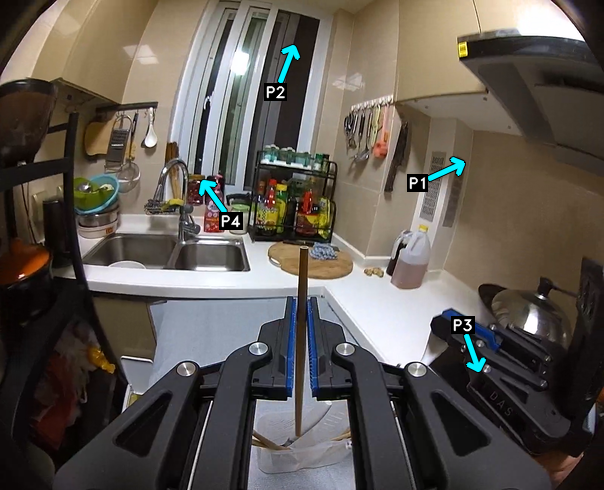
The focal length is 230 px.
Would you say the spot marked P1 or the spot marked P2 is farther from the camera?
spot marked P2
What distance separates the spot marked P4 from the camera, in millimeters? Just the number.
1072
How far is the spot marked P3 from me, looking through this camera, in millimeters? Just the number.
92
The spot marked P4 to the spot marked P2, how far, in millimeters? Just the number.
963
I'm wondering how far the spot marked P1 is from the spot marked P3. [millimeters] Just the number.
975
